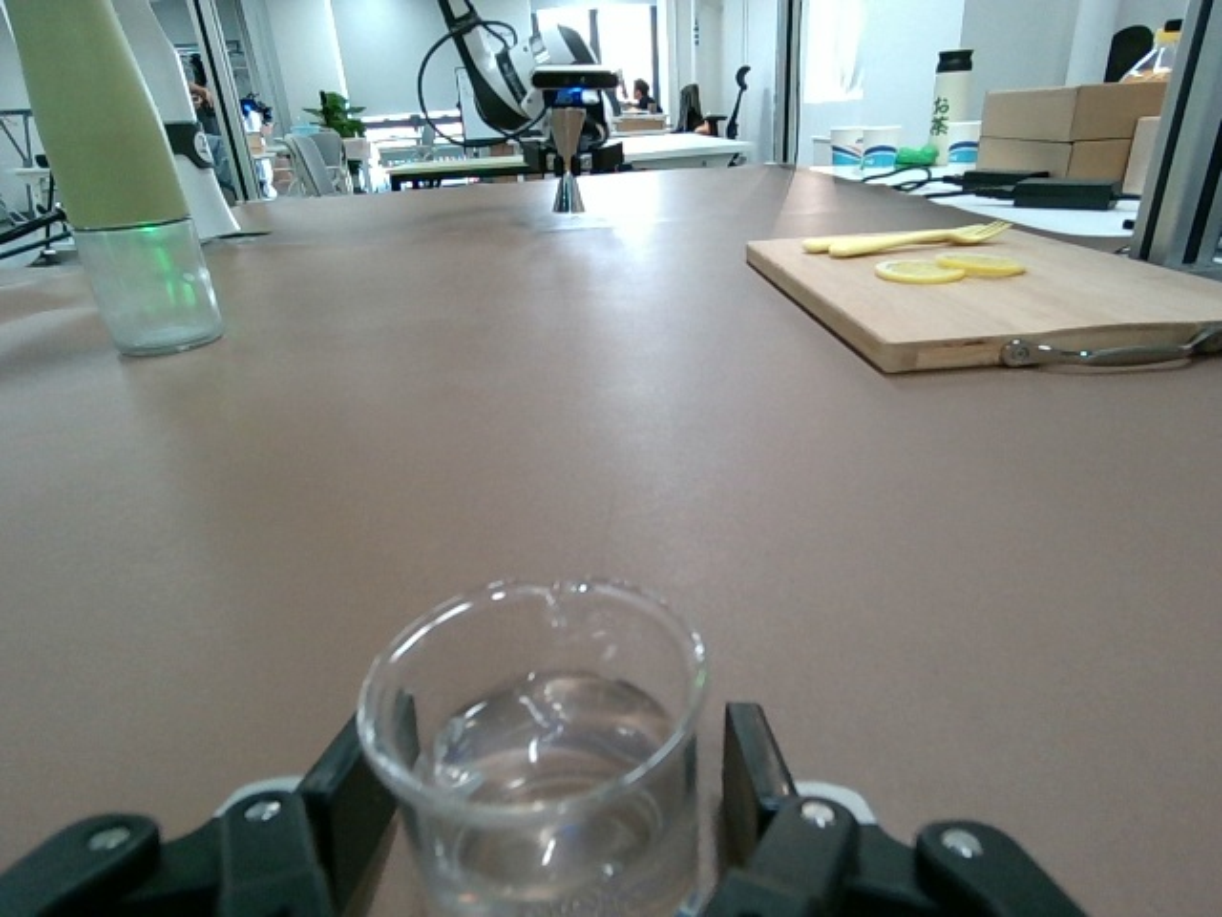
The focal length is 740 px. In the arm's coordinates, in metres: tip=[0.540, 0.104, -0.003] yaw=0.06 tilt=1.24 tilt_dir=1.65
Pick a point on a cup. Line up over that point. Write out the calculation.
Cup: at (527, 715)
Spot straight below the gripper: (567, 730)
Offset right in the picture ≈ -0.006 m
Offset up in the picture ≈ -0.014 m (as if seen from straight overhead; perspective puts the point's pixel above the landing spot)
Picture right, in the arm's axes = (cos(yaw), sin(yaw)) = (cos(0.06), sin(0.06)) = (0.998, 0.060)
Picture up, in the arm's axes = (-sin(yaw), cos(yaw)) = (-0.060, 0.998)
Move = offset right × picture right + offset up × picture up = -0.006 × (0.998, 0.060) + (-0.014) × (-0.060, 0.998) = (-0.005, -0.014) m
Target = tip + move = (0.540, 0.104) + (-0.005, -0.014) = (0.535, 0.090) m
Length of the move = √((-0.005)² + (-0.014)²) = 0.015 m
Lined up to begin with (within 0.02 m)? 0.015 < 0.02, so yes
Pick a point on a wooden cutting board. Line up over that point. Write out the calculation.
Wooden cutting board: at (1079, 297)
Spot straight below the gripper: (567, 730)
Offset right in the picture ≈ 0.288 m
Offset up in the picture ≈ 0.302 m
Picture right, in the arm's axes = (cos(yaw), sin(yaw)) = (cos(0.06), sin(0.06)) = (0.998, 0.060)
Picture up, in the arm's axes = (-sin(yaw), cos(yaw)) = (-0.060, 0.998)
Move = offset right × picture right + offset up × picture up = 0.288 × (0.998, 0.060) + 0.302 × (-0.060, 0.998) = (0.269, 0.319) m
Target = tip + move = (0.540, 0.104) + (0.269, 0.319) = (0.809, 0.423) m
Length of the move = √(0.269² + 0.319²) = 0.417 m
Lined up to begin with (within 0.02 m)? 0.417 ≥ 0.02, so no
